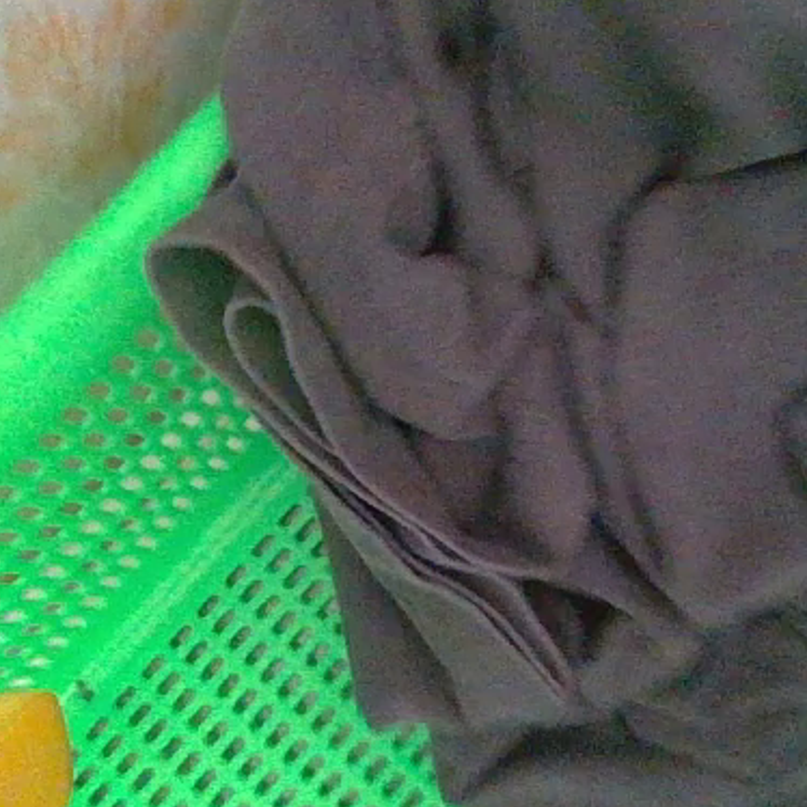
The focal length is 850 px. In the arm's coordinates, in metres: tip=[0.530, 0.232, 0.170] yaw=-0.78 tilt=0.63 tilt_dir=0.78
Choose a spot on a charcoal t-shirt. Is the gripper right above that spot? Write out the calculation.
Charcoal t-shirt: pixel (626, 311)
Spot straight below the gripper: (456, 638)
Gap right in the picture: about 0.036 m
Gap up in the picture: about 0.065 m
Picture right, in the arm's axes = (cos(yaw), sin(yaw)) = (cos(-0.78), sin(-0.78)) = (0.711, -0.703)
Picture up, in the arm's axes = (-sin(yaw), cos(yaw)) = (0.703, 0.711)
Move = gap right * picture right + gap up * picture up = 0.036 * (0.711, -0.703) + 0.065 * (0.703, 0.711) = (0.071, 0.021) m
Target = tip + move = (0.530, 0.232) + (0.071, 0.021) = (0.601, 0.253) m
Distance to move = sqrt(0.071^2 + 0.021^2) = 0.074 m
Lined up (within 0.02 m)? 0.074 >= 0.02, so no
